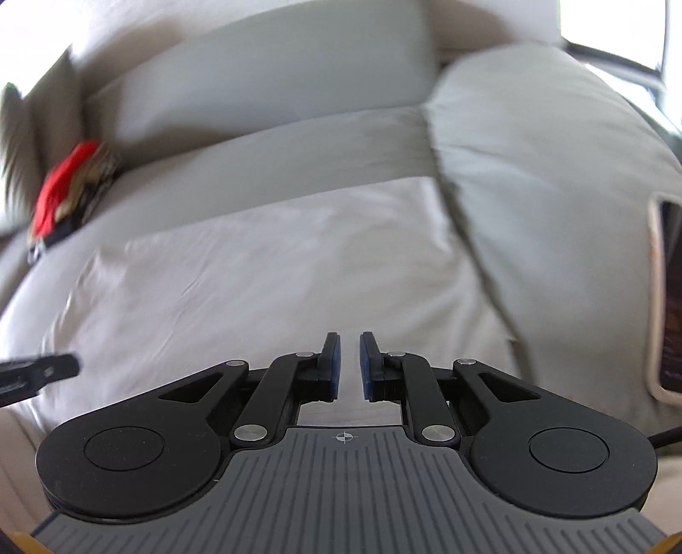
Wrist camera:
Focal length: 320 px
So how far away from us is the spot at pixel (x=412, y=157) in this picture? No need to be exact.
=> 387 mm
Between the spot at pixel (x=407, y=265) and the spot at pixel (x=227, y=247), how much farther out is the latter? No need to be exact.
=> 60 mm
delta depth the spot at pixel (x=414, y=309) vs the spot at pixel (x=330, y=505)? No need to be exact.
=> 181 mm
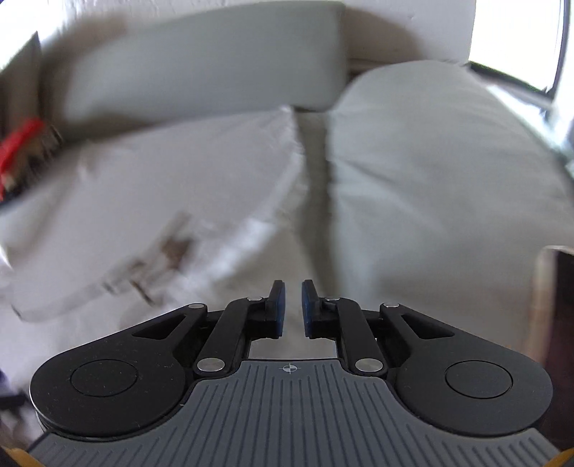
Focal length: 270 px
So how far away from us is the spot at pixel (x=494, y=171) in this picture? No need to be exact.
=> 168 mm
Between the spot at pixel (x=271, y=374) and the spot at pixel (x=452, y=114), how much farther out is the latter? No need to be exact.
=> 171 mm
delta depth the spot at pixel (x=406, y=36) vs the spot at pixel (x=198, y=323)? No need to be exact.
=> 350 mm
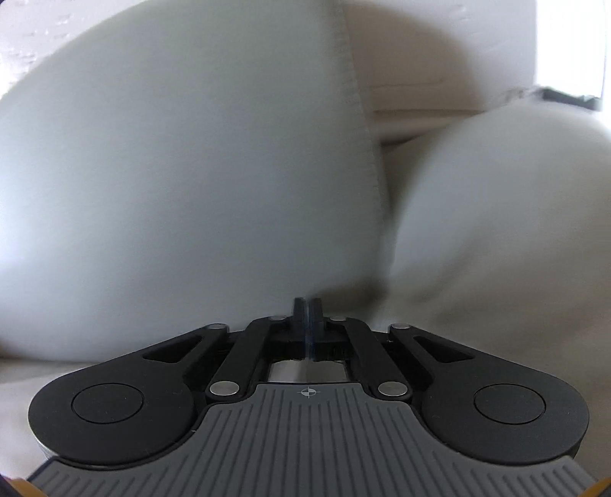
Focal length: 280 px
So how far away from us is the spot at pixel (x=143, y=343) in this picture? No need to be exact.
=> 167 mm
Between the spot at pixel (x=180, y=449) and the spot at pixel (x=425, y=374), how much farther out is the latter? No need to be exact.
=> 25 mm
